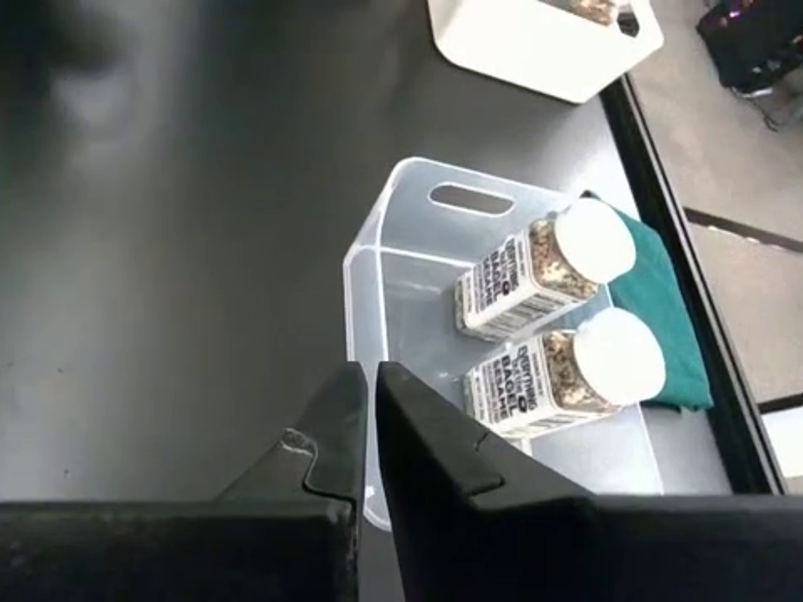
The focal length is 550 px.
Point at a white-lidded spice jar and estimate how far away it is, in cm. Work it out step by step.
Pixel: (562, 378)
Edges: (547, 332), (580, 424)
Span in pixels = sqrt((580 - 547)^2 + (424 - 332)^2) = 98 px
Physical span: about 4.9 cm
Distance = focal length * physical span / span in pixels = 550 * 4.9 / 98 = 27.5 cm
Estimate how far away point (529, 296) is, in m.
0.304
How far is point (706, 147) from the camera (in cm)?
247.3
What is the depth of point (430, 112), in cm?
44.9
